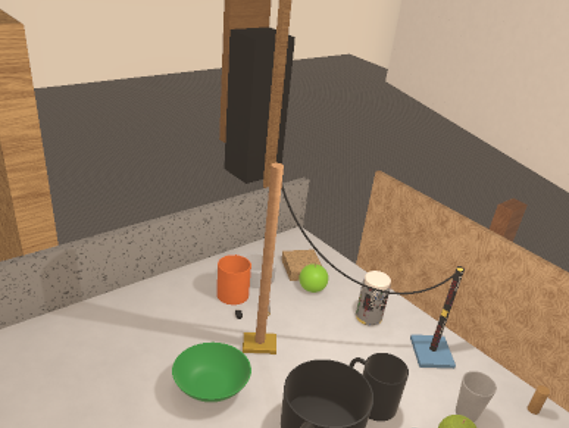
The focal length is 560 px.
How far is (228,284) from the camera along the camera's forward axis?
1.334 m

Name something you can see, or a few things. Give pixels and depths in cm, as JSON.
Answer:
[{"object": "cup", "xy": [471, 400], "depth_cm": 106.9}, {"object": "jar", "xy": [372, 299], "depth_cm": 129.8}, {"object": "mug", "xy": [380, 390], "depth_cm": 104.6}]

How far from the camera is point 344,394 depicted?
111.4 cm

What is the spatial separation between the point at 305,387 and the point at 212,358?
0.685 ft

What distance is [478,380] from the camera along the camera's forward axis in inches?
43.87

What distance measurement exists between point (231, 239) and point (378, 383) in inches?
26.00

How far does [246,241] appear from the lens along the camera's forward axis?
5.250 feet

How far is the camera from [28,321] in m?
1.245

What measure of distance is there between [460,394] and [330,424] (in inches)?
10.78

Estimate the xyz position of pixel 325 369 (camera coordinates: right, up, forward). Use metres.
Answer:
(0.083, -0.317, 1.102)

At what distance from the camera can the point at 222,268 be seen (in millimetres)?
1385

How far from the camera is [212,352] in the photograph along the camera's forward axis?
117.4 centimetres

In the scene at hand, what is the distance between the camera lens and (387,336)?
131.6 cm

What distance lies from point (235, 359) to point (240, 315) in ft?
0.551

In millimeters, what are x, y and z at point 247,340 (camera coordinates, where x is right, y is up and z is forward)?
(-82, -287, 1236)
